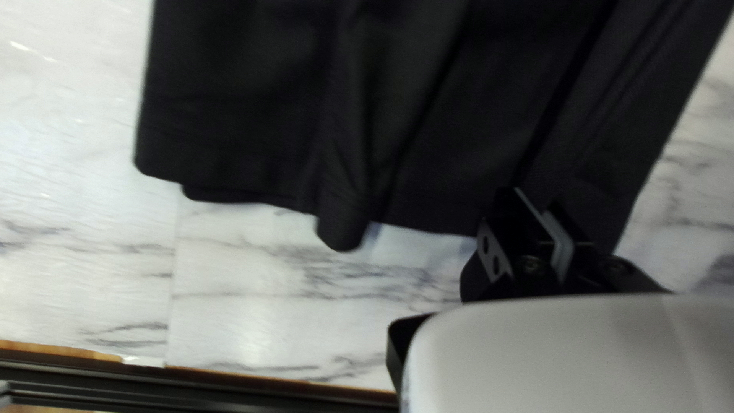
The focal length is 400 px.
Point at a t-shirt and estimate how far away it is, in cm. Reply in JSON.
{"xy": [268, 99], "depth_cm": 16.0}
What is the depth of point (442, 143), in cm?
18.4
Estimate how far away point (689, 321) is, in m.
0.074
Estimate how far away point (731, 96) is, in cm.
19.2
